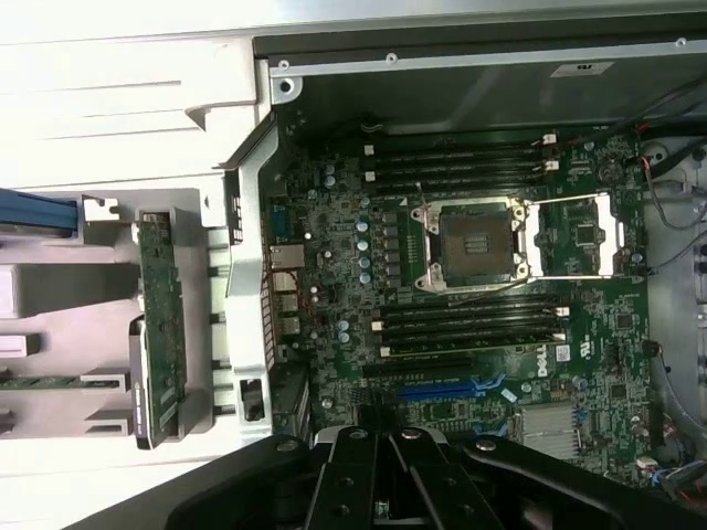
How distant is point (537, 84) from point (114, 260) in millimetres? Roughly is fine. Don't use digits. Three hundred forty-two millimetres.
hey which is further back, point (537, 84) or point (212, 287) Point (212, 287).
How much is the distance from point (586, 379) to point (67, 220) in millimetres? Roughly is fine. Don't use digits. Four hundred twenty-two millimetres.
depth from camera for point (114, 260)
(Unit: millimetres) Roughly is fine. Don't use digits. Three hundred sixty millimetres.
For this image, determine the depth of point (586, 379). (Unit: millimetres) Roughly is fine. Don't use digits. Three hundred fifty-eight millimetres.
I want to know how far point (234, 278) is from point (212, 287). (Unit: millimetres) Roughly is fine. Don't use digits. One hundred seventy-three millimetres.
What's the depth of point (234, 278) in this frame in millimetres? Roughly is fine. Don't use digits. Two hundred eight millimetres.
